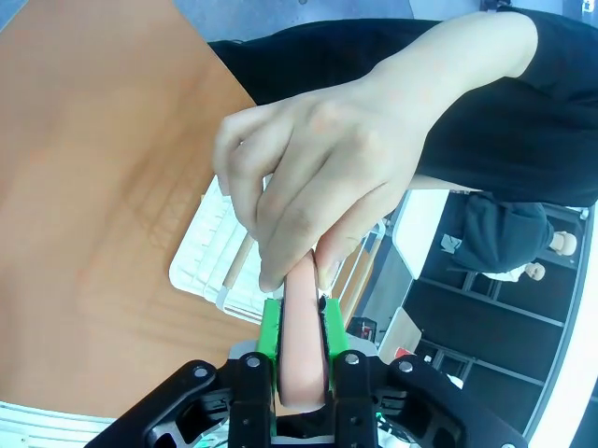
Estimate how far the point at (460,303) lies from the pink scoop at (301,335) in the physical scene. Roughly is fine. Tell me briefly.

5.04 meters

Report the depth value at the pink scoop at (301,335). Roughly is fine. Tell me briefly.

Approximately 0.13 meters.

distance camera the point at (460,303)
Roughly is fine. Tell me briefly.

Around 4.46 meters.

Need depth of the point at (392,264) from the camera. Roughly is fine. Tell me briefly.

Its depth is about 4.04 meters.

From where the camera sits, does the point at (498,325) lie nearer than the point at (132,306)? Write 1 for yes and 0 for no.

0

Please report the distance between the lens and the point at (161,309). Roughly is fine. Tell me briefly.

0.50 meters.

How far does the point at (392,264) sit from the point at (161,309)? Roughly is fine. Tell me briefly.

Somewhere around 3.81 meters.

